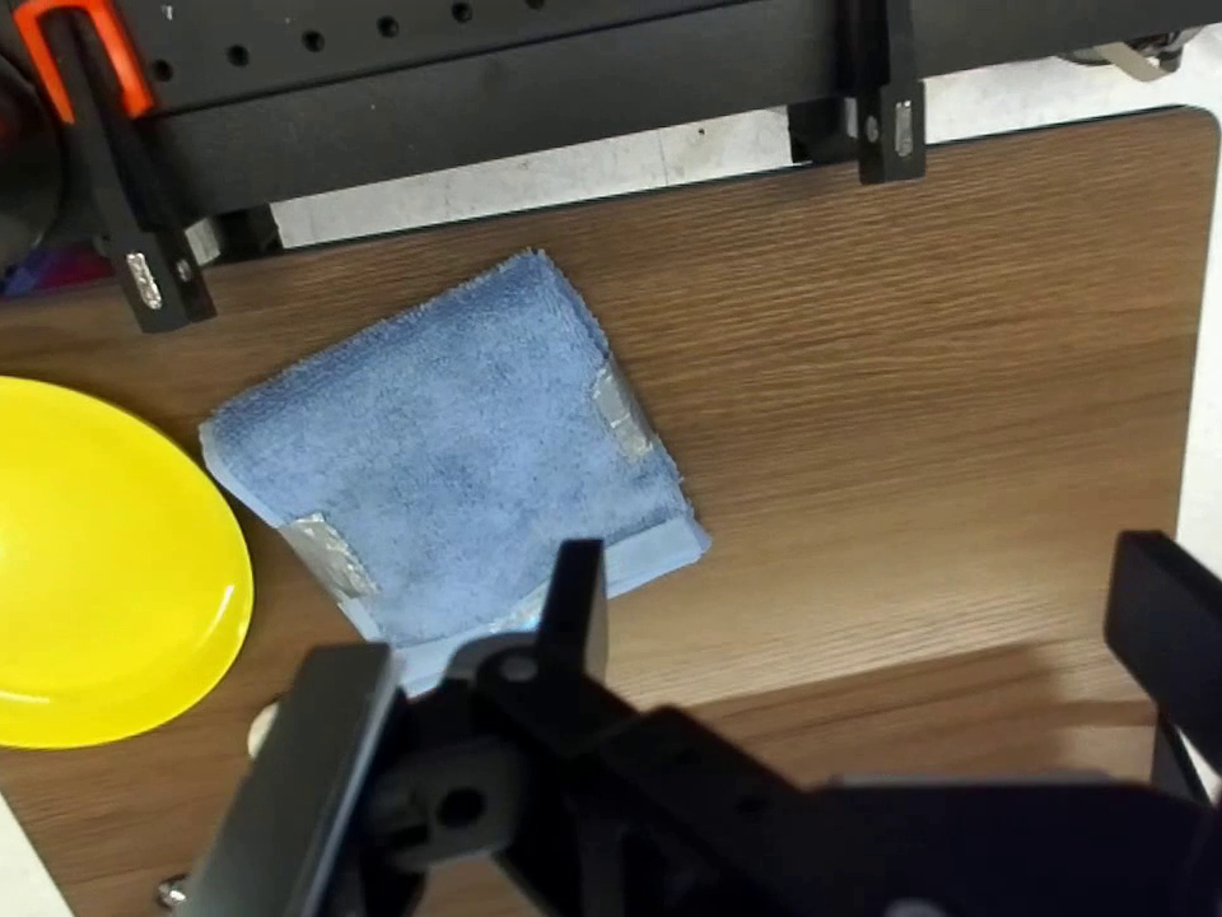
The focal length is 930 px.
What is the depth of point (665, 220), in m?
0.392
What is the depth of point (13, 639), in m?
0.429
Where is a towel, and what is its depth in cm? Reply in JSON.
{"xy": [443, 447], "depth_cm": 38.5}
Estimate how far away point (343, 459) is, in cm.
38.1
